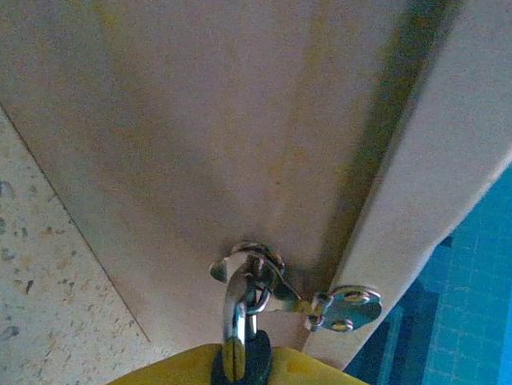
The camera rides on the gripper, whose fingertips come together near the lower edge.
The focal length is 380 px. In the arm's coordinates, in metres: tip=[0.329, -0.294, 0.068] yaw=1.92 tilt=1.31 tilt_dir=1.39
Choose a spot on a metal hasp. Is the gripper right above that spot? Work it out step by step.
Metal hasp: at (343, 307)
Where the gripper would land: (46, 301)
Error right in the image ~ 0.012 m
Error up in the image ~ 0.023 m
Image right, in the arm's axes = (cos(yaw), sin(yaw)) = (cos(1.92), sin(1.92)) = (-0.342, 0.940)
Image up, in the arm's axes = (-sin(yaw), cos(yaw)) = (-0.940, -0.342)
Move = error right * image right + error up * image up = 0.012 * (-0.342, 0.940) + 0.023 * (-0.940, -0.342) = (-0.026, 0.003) m
New position = tip + move = (0.329, -0.294) + (-0.026, 0.003) = (0.303, -0.291) m
Length of the move = sqrt((-0.026)**2 + 0.003**2) = 0.026 m
Lined up (within 0.02 m)? 0.026 >= 0.02, so no
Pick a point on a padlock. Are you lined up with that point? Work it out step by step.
Padlock: at (246, 354)
Where the gripper would land: (46, 301)
Error right in the image ~ -0.002 m
Error up in the image ~ 0.019 m, after correcting for the viewing angle (in raw pixels, the point is below the landing spot)
Image right, in the arm's axes = (cos(yaw), sin(yaw)) = (cos(1.92), sin(1.92)) = (-0.342, 0.940)
Image up, in the arm's axes = (-sin(yaw), cos(yaw)) = (-0.940, -0.342)
Move = error right * image right + error up * image up = -0.002 * (-0.342, 0.940) + 0.019 * (-0.940, -0.342) = (-0.017, -0.008) m
New position = tip + move = (0.329, -0.294) + (-0.017, -0.008) = (0.312, -0.302) m
Length of the move = sqrt((-0.017)**2 + (-0.008)**2) = 0.019 m
Lined up (within 0.02 m)? 0.019 < 0.02, so yes
